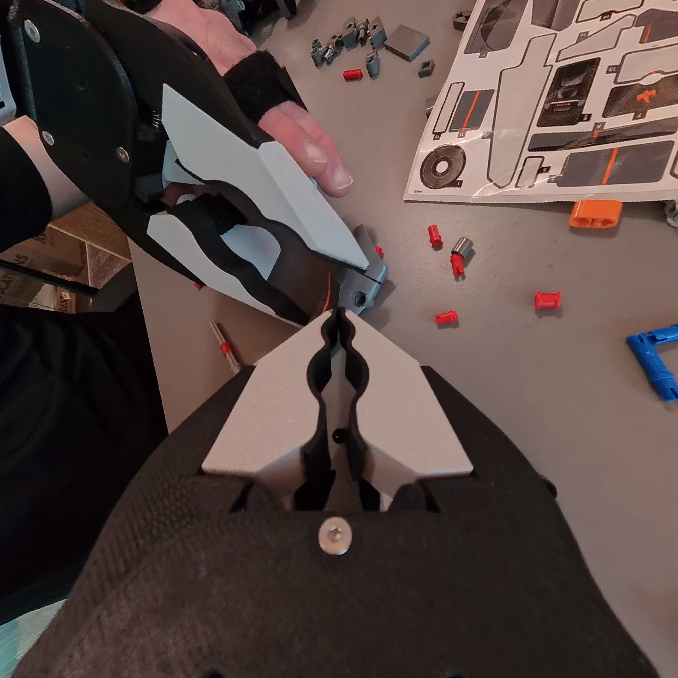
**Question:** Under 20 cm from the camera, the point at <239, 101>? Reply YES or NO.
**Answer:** YES

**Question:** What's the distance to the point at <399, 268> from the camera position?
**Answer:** It's about 0.157 m away.

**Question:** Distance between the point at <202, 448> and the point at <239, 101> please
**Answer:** 0.136 m or so.

